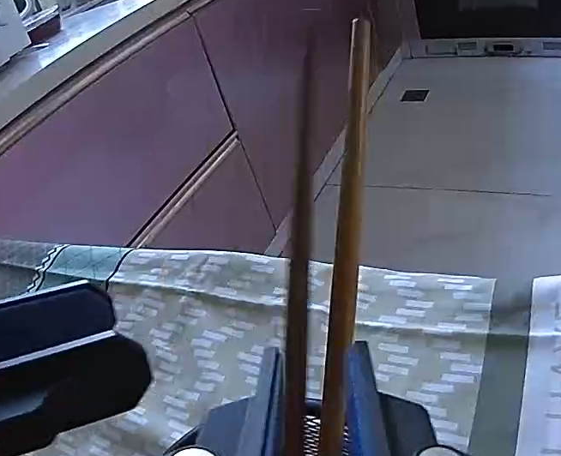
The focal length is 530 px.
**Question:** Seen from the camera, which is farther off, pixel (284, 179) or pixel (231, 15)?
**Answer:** It would be pixel (284, 179).

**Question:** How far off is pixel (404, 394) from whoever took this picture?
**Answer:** That's 9.7 inches.

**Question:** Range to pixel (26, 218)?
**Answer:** 29.3 inches.

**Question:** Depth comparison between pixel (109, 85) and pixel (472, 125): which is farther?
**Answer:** The more distant is pixel (472, 125).

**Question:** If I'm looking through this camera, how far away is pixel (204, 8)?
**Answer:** 42.6 inches.

